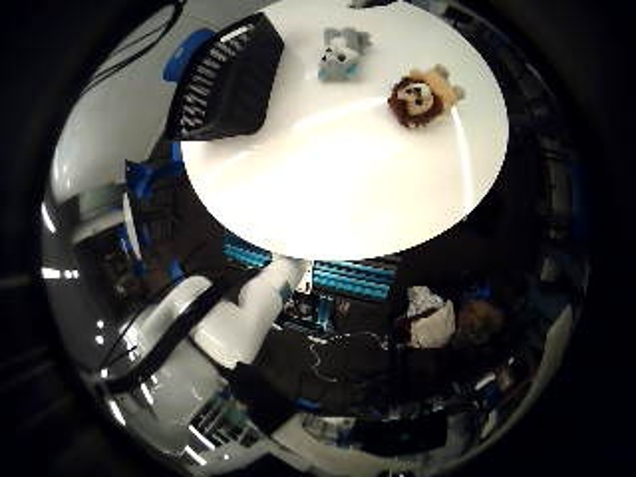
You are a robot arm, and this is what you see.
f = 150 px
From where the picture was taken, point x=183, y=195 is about 72.2 inches away.
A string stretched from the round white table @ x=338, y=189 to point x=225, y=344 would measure 13.7 inches.
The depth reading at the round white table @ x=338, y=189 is 12.0 inches.
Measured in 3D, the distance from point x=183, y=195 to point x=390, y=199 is 107.5 inches.
